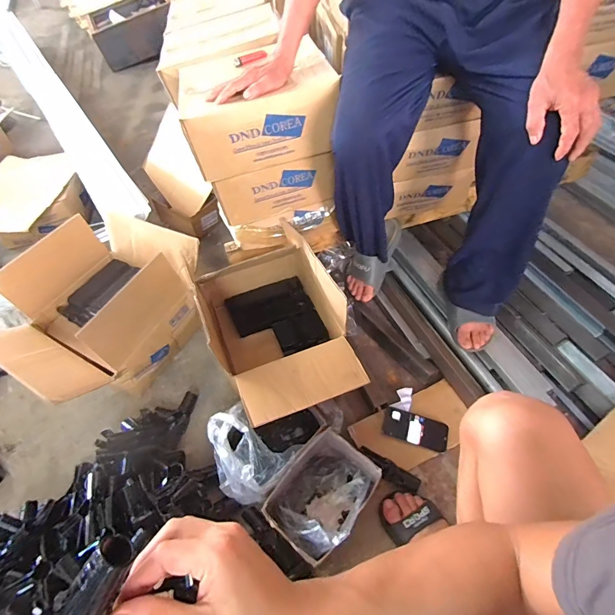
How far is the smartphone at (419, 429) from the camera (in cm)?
85.2
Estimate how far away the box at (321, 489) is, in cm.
72.4
